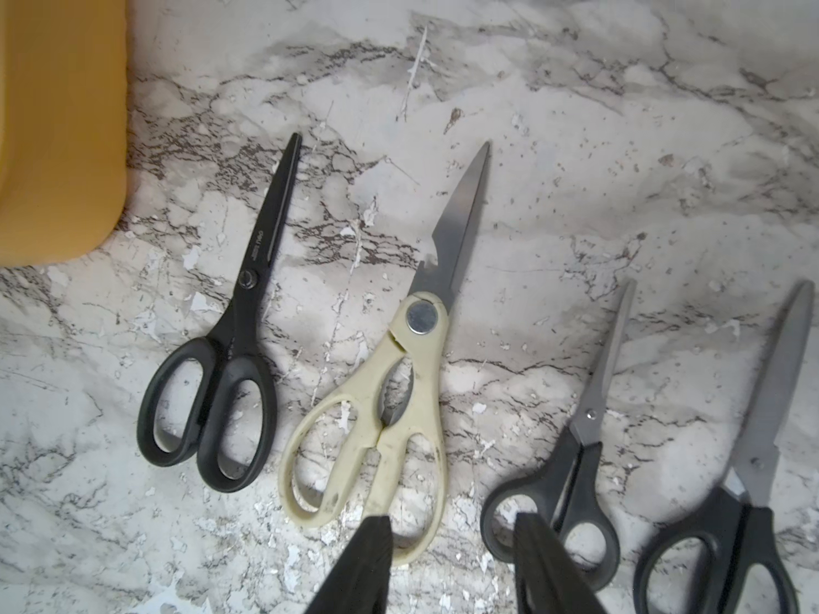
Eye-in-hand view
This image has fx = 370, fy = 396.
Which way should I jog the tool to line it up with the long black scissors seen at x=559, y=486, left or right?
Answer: Right for the long black scissors seen at x=559, y=486.
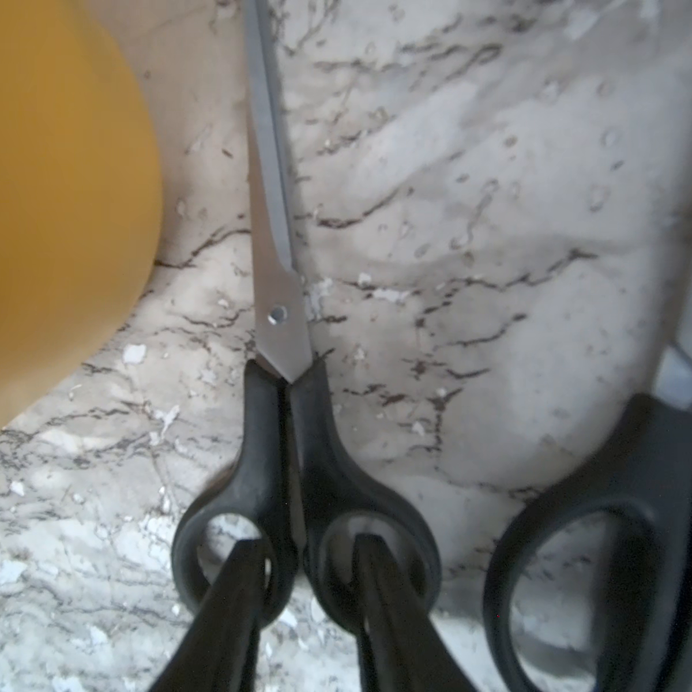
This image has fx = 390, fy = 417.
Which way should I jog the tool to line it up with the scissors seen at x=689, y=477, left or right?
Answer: Right for the scissors seen at x=689, y=477.
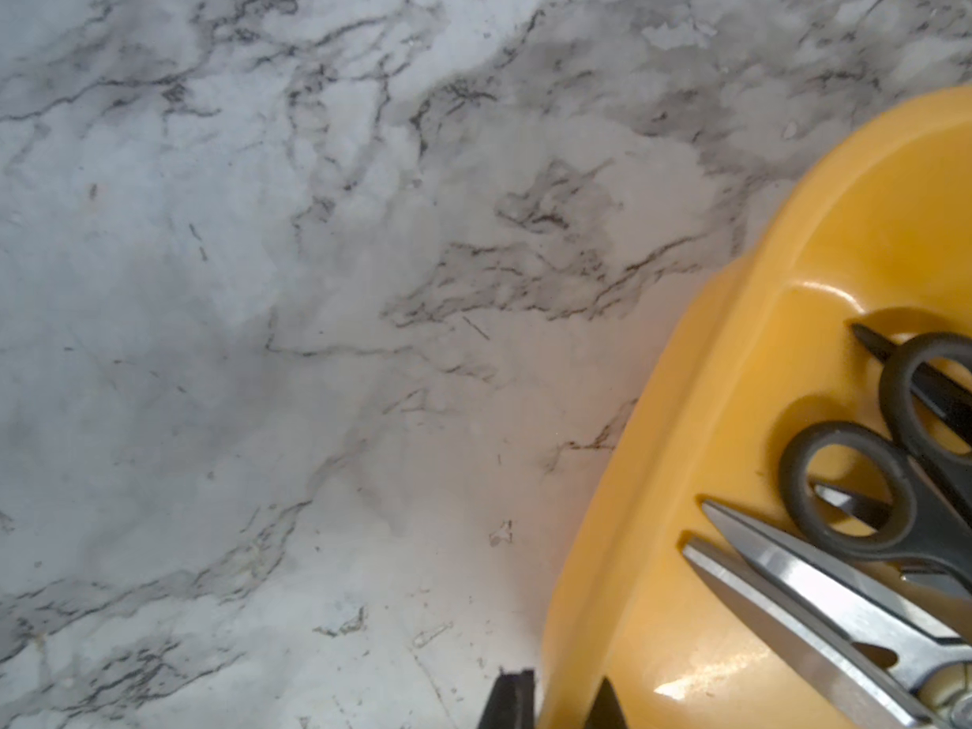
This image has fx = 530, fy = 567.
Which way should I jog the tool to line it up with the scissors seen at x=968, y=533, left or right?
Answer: Right for the scissors seen at x=968, y=533.
